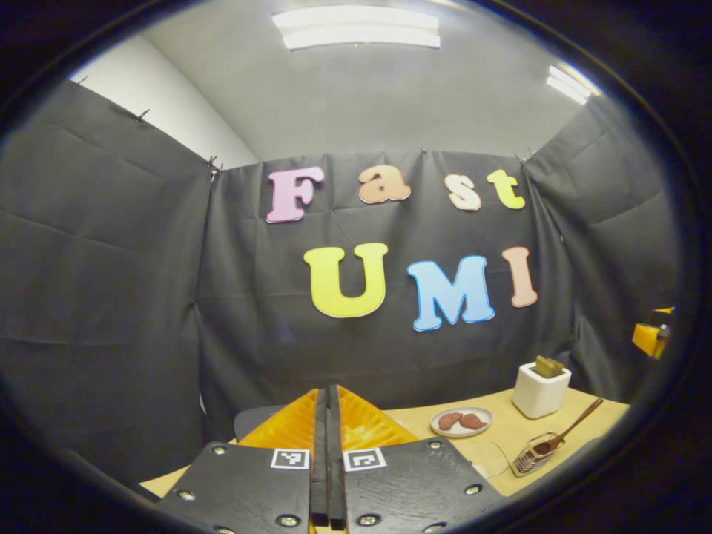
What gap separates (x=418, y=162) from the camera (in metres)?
1.29

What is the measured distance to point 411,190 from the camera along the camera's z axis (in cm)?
119.8

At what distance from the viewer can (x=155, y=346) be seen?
0.66m

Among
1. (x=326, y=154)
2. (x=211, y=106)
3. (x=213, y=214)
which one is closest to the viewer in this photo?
(x=213, y=214)

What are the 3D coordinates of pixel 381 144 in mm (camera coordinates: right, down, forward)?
(436, -2033, 3039)

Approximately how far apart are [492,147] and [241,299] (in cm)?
376.3

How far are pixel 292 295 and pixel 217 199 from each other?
0.84 metres

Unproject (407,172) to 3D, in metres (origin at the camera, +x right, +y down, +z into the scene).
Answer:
(0.315, -0.619, 1.258)

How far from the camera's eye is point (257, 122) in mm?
2613

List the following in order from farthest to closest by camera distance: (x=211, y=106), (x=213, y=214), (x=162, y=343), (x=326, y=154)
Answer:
(x=211, y=106), (x=326, y=154), (x=213, y=214), (x=162, y=343)

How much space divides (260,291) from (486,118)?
343.3 cm

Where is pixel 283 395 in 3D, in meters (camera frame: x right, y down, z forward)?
(-0.300, 0.651, 0.869)

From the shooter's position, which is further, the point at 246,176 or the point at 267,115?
the point at 267,115

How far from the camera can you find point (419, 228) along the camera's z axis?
110.4cm

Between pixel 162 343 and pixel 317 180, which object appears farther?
pixel 317 180

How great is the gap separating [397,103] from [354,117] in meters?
0.63

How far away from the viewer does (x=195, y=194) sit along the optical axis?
3.525 ft

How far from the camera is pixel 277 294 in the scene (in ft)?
3.31

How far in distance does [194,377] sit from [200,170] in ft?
4.48

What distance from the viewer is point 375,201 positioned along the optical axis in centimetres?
117.3

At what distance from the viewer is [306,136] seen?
9.788ft

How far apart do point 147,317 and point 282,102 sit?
317.8 centimetres

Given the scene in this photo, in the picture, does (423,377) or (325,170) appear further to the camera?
(325,170)
